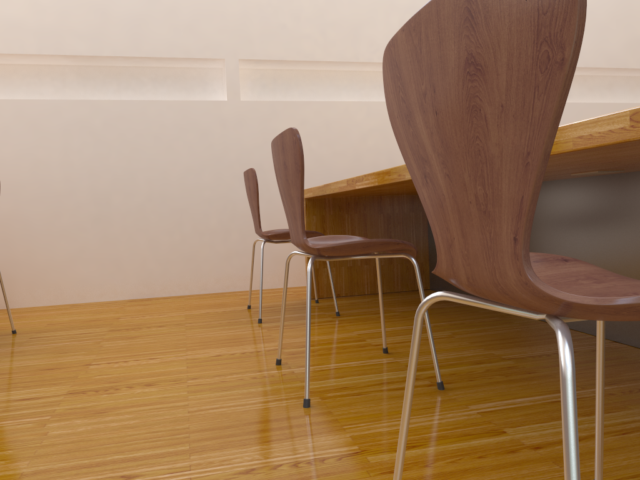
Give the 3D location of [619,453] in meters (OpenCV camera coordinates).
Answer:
(0.56, 0.40, 1.03)

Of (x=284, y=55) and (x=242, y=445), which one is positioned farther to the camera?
(x=284, y=55)

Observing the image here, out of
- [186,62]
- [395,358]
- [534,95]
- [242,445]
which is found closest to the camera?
[534,95]

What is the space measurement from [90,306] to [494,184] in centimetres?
306

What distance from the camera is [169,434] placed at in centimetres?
123

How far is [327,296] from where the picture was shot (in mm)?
3086

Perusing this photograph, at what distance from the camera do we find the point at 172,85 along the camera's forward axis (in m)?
3.61

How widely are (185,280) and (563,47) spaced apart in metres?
3.23

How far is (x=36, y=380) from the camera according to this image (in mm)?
1701

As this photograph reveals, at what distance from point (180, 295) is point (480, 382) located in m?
2.36

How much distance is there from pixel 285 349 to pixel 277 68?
2.38 m

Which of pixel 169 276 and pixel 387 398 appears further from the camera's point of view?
pixel 169 276

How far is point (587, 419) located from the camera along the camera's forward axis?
3.94 feet

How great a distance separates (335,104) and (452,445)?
9.42 feet

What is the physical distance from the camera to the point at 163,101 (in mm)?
3394

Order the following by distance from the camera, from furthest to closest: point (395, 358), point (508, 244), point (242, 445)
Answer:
point (395, 358) → point (242, 445) → point (508, 244)

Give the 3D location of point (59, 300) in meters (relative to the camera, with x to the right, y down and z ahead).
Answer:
(-1.55, 0.36, 3.29)

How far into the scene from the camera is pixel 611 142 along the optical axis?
34.0 inches

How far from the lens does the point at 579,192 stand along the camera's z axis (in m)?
1.98

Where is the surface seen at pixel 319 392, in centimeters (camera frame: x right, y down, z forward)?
(0, 40, 147)

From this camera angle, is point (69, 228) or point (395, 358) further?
point (69, 228)

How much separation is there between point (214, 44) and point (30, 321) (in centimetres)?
193

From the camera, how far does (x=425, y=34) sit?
592 millimetres
